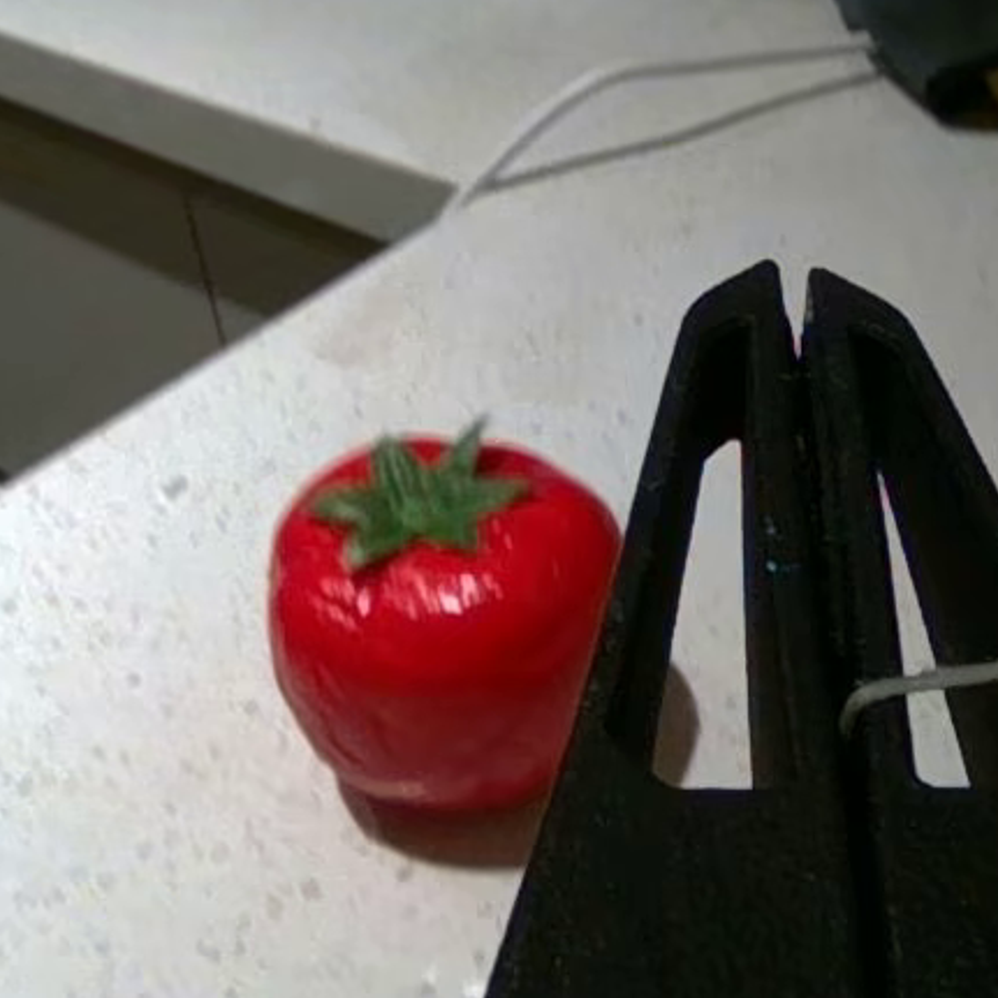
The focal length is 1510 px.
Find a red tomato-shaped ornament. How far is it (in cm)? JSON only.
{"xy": [441, 547], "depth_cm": 29.7}
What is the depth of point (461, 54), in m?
0.639
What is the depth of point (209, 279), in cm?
73.2
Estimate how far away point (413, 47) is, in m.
0.646
